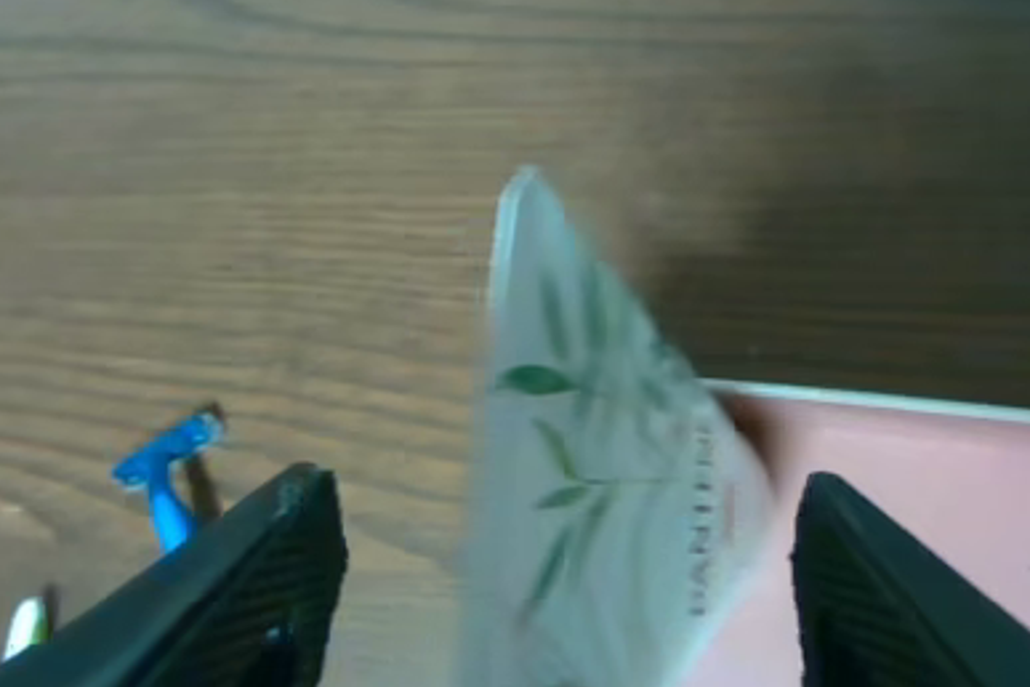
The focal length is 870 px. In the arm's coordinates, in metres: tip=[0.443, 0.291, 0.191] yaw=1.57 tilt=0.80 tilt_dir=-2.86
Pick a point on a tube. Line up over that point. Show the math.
Tube: at (605, 456)
Where the gripper would land: (565, 541)
Error right in the image ≈ 0.002 m
Error up in the image ≈ 0.010 m
Image right, in the arm's axes = (cos(yaw), sin(yaw)) = (cos(1.57), sin(1.57)) = (0.001, 1.000)
Image up, in the arm's axes = (-sin(yaw), cos(yaw)) = (-1.000, 0.001)
Move = error right × image right + error up × image up = 0.002 × (0.001, 1.000) + 0.010 × (-1.000, 0.001) = (-0.010, 0.002) m
New position = tip + move = (0.443, 0.291) + (-0.010, 0.002) = (0.433, 0.293) m
Length of the move = √((-0.010)² + 0.002²) = 0.010 m
Lined up already (within 0.02 m)? 0.010 < 0.02, so yes
